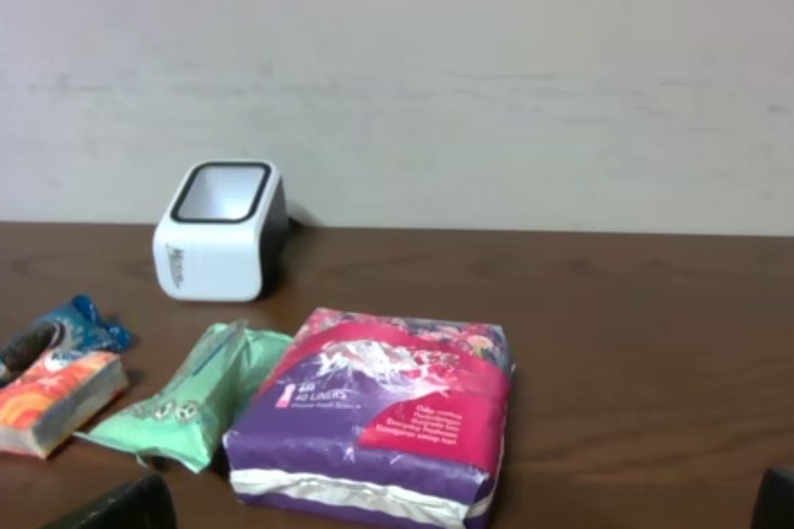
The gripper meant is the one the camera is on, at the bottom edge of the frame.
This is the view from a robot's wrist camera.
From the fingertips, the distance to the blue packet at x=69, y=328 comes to 0.392 meters.
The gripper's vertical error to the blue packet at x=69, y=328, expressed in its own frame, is 0.096 meters down.
